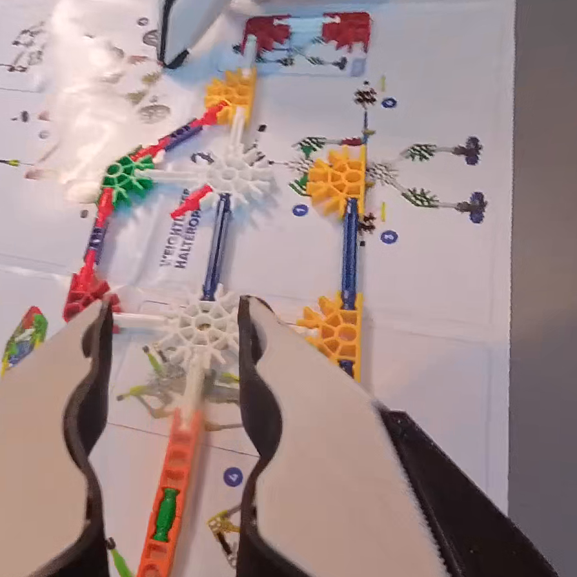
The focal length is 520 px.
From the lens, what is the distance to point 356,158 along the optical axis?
255 mm

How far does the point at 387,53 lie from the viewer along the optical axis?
0.959 feet

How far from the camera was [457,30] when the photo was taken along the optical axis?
30.1 centimetres

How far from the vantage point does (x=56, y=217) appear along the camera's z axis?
233 mm

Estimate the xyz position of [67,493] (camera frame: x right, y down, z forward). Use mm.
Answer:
(-33, 31, 69)

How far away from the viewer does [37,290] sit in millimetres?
210

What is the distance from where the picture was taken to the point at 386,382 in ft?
0.643

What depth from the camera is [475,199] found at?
0.243 metres

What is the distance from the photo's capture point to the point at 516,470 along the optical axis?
0.181 metres

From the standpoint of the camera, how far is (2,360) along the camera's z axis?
192 mm

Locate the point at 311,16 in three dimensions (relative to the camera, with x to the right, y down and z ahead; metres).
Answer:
(0.005, -0.140, 0.307)
